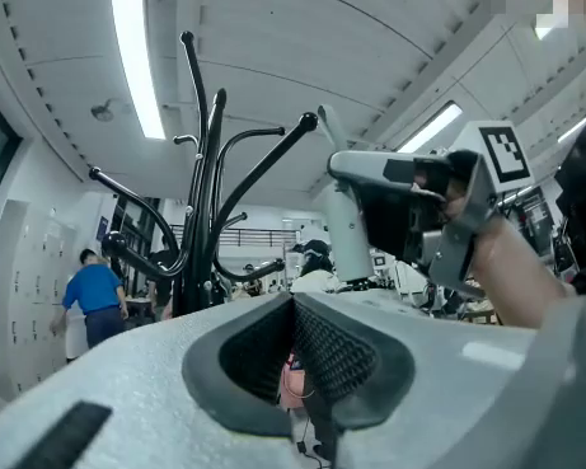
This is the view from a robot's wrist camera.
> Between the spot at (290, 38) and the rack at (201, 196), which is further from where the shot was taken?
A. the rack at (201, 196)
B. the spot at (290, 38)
B. the spot at (290, 38)
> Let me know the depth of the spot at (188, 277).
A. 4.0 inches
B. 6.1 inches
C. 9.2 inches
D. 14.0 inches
C. 9.2 inches
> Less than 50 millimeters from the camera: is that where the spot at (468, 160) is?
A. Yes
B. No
B. No
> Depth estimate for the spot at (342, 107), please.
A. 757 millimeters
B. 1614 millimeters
B. 1614 millimeters
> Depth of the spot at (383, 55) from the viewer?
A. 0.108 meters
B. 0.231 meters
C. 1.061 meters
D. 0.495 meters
C. 1.061 meters
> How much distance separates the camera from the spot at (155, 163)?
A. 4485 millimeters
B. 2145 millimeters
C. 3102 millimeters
B. 2145 millimeters
